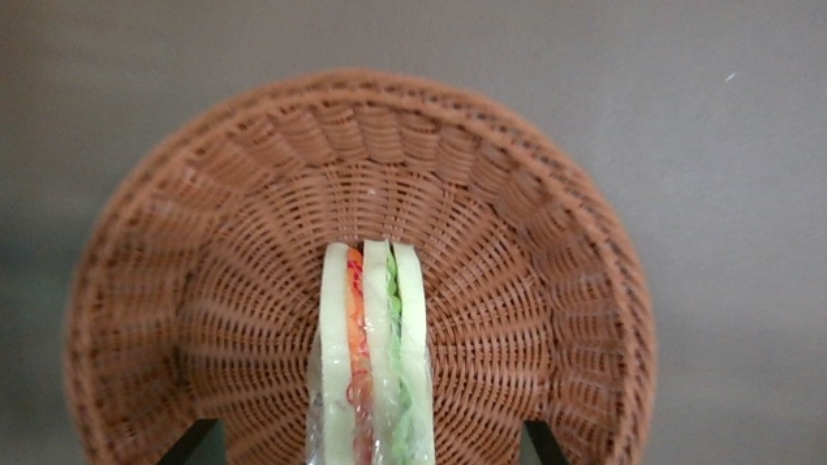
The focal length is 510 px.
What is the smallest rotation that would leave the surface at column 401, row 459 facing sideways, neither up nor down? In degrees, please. 61 degrees
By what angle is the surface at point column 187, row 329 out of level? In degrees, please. 11 degrees
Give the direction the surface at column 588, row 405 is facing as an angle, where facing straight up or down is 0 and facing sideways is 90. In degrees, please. 63 degrees
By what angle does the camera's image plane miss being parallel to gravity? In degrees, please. 87 degrees
